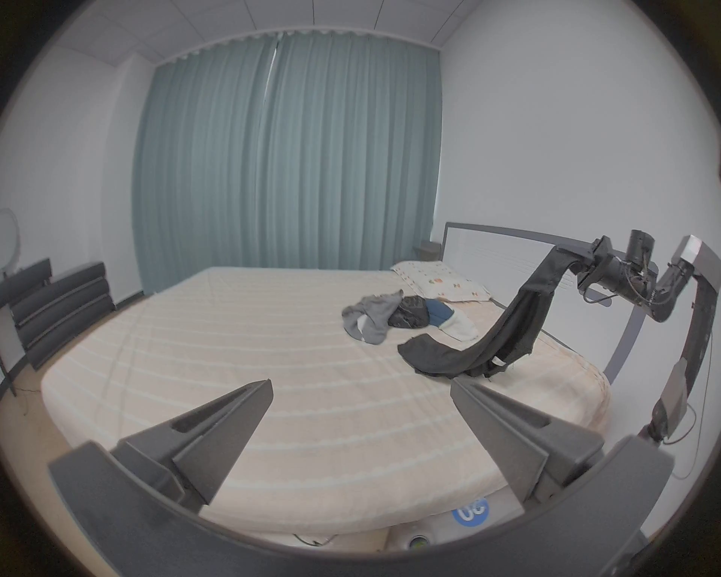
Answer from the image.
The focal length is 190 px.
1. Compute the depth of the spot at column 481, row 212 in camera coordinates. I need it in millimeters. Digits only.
1138
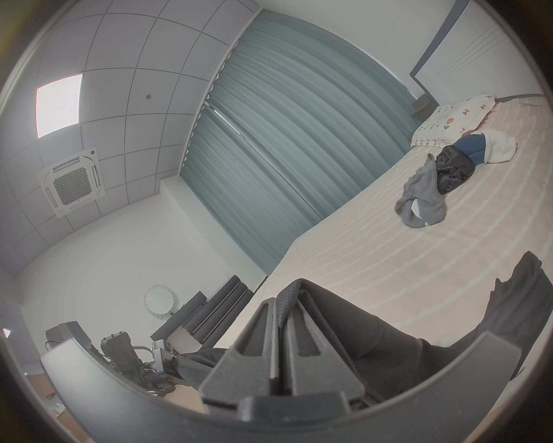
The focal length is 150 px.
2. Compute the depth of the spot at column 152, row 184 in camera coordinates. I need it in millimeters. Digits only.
2366
